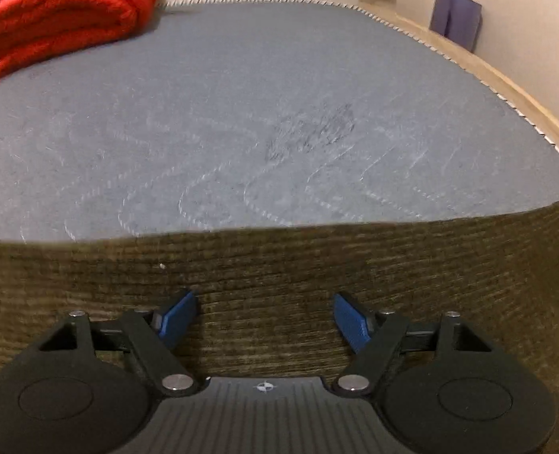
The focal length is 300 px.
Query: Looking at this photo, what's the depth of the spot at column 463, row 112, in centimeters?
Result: It's 42.6 cm away.
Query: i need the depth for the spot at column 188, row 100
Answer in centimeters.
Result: Its depth is about 36.1 cm.
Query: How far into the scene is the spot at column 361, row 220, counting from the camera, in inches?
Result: Its depth is about 9.7 in.
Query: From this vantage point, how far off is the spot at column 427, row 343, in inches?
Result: I'd estimate 3.3 in.
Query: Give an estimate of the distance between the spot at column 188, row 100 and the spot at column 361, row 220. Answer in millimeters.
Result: Around 276 mm.
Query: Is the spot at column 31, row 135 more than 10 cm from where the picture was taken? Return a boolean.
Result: true
